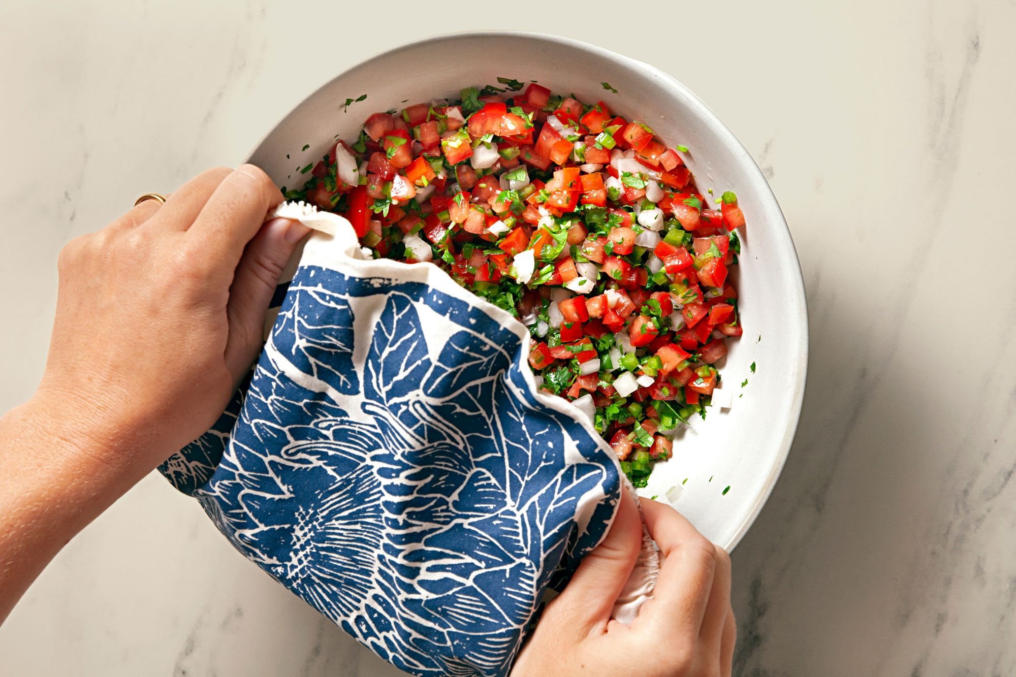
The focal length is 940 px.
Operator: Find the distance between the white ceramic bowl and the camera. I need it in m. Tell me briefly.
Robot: Relative to the camera, the white ceramic bowl sits at a depth of 0.399 m.
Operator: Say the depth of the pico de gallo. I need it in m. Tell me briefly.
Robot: Measured from the camera, the pico de gallo is 0.427 m away.
